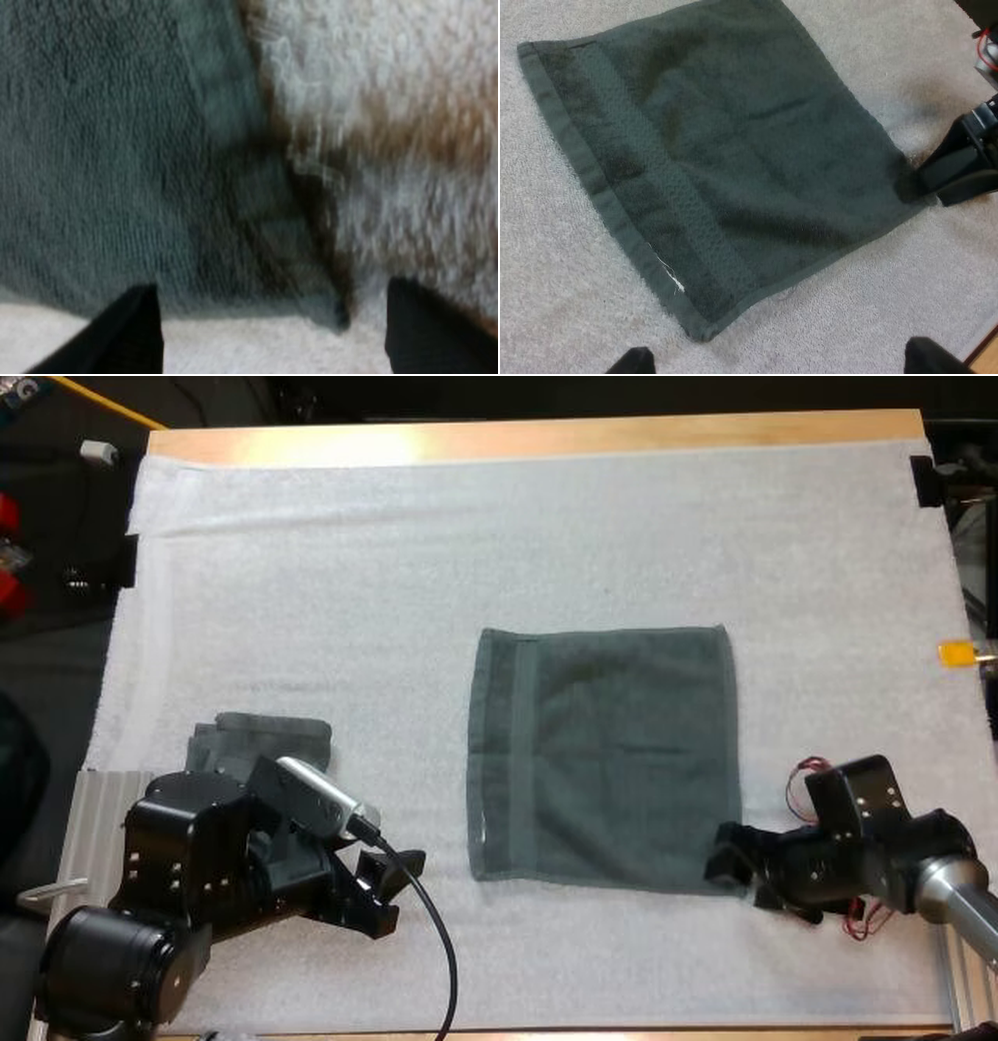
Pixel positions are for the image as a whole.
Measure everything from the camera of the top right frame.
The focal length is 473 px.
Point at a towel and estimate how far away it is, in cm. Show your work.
Location: (726, 156)
Edge pixels: (652, 16), (806, 276)
Size in pixels = sqrt((806 - 652)^2 + (276 - 16)^2) = 302 px
Actual size ≈ 27.7 cm
Depth = focal length * actual size / size in pixels = 473 * 27.7 / 302 = 43.4 cm
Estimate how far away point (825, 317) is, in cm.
36.9
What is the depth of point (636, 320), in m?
0.324
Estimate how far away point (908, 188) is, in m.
0.451
